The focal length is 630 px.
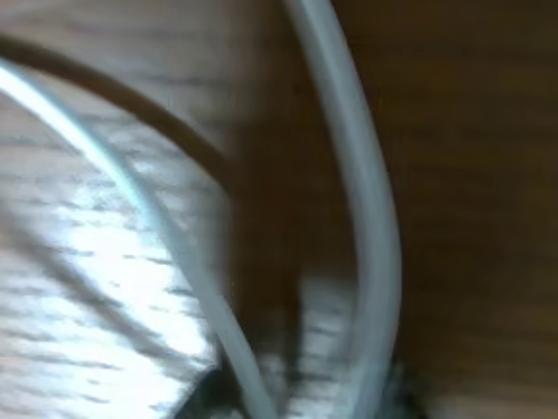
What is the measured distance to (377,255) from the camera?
8.7 centimetres

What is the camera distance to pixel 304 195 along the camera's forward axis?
3.36 inches

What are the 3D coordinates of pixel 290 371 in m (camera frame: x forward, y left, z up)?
(0.095, -0.002, -0.025)

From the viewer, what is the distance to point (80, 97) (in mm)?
83

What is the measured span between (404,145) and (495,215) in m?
0.02

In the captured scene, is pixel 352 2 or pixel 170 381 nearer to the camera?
pixel 352 2

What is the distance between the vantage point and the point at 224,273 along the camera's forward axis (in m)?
0.09

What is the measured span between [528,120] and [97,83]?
0.183 ft

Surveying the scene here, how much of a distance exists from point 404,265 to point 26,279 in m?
0.06

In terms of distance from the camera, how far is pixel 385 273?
0.289 feet

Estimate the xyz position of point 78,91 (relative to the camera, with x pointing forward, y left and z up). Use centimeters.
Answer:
(8.3, 2.7, 1.6)

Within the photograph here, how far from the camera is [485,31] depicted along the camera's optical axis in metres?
0.08

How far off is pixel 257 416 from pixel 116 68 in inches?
2.23

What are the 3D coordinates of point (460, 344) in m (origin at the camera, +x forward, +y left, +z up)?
(0.091, -0.026, -0.020)

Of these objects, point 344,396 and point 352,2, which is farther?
point 344,396

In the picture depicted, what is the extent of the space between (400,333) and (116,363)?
0.04 meters

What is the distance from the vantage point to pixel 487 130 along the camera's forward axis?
0.262 ft

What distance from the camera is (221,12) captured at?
0.08m

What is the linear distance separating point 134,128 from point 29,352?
0.04 meters

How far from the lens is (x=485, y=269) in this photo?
87mm

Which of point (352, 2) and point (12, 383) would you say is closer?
point (352, 2)
